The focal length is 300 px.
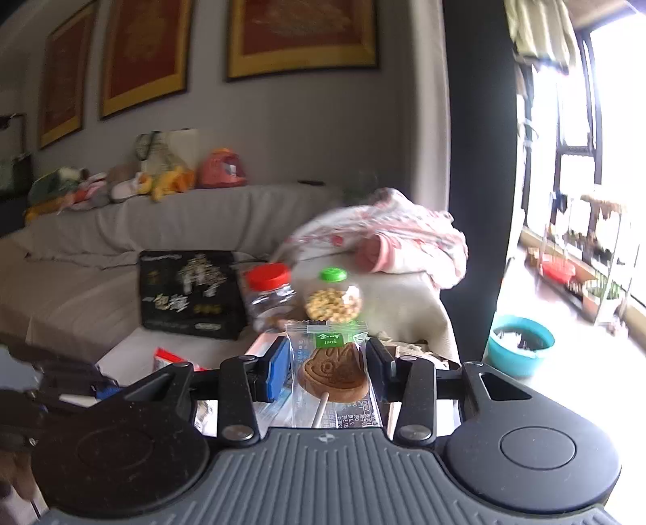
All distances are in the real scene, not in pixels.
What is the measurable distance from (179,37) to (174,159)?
700 mm

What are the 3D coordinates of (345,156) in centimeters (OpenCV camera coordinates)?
(7.7, -48.2, 119.3)

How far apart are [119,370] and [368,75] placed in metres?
1.31

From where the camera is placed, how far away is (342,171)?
1.21 meters

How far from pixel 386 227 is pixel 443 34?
2.101 feet

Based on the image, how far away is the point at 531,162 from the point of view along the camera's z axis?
265.3 cm

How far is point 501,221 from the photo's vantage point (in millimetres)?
903

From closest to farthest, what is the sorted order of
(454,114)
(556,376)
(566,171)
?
(454,114) < (556,376) < (566,171)

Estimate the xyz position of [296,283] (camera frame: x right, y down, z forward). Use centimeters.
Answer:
(-5.0, 1.8, 49.0)

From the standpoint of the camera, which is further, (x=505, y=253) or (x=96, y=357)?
(x=505, y=253)

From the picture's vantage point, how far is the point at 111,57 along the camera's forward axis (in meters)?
1.11

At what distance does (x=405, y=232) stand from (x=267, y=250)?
2.299 ft

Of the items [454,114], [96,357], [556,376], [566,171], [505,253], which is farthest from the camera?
[566,171]

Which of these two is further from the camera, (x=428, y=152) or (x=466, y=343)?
(x=466, y=343)

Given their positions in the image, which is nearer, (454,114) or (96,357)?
(96,357)

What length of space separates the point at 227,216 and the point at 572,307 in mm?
2295

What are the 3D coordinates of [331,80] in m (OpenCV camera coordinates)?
(0.019, -0.816, 1.101)

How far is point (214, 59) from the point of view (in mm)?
1110

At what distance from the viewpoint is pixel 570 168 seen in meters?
2.01

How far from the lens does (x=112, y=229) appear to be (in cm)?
121.9

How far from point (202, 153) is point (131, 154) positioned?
1.623ft

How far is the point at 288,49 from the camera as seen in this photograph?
41.89 inches

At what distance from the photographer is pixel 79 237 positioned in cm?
127.1
